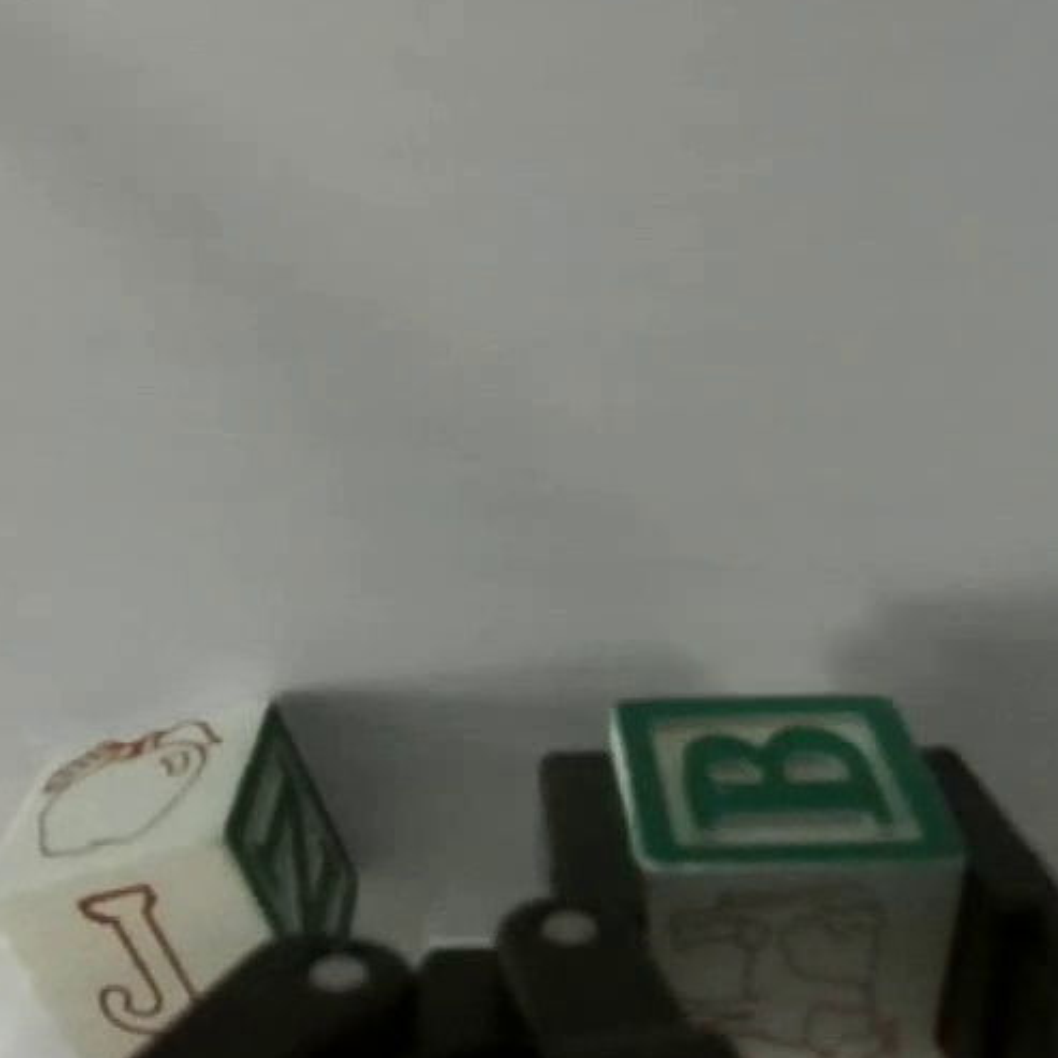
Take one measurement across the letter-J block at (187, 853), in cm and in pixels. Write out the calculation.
True size ≈ 3.9 cm
Opposite edges: (15, 955), (311, 781)
Size in pixels = √((311 − 15)² + (955 − 781)²) = 343 px
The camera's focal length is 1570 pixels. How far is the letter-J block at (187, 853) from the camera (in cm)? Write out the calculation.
Distance from the camera = focal length × true size / size in pixels = 1570 × 3.9 / 343 = 17.9 cm
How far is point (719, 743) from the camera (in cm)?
16.0
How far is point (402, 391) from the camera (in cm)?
16.8
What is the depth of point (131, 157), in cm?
15.8
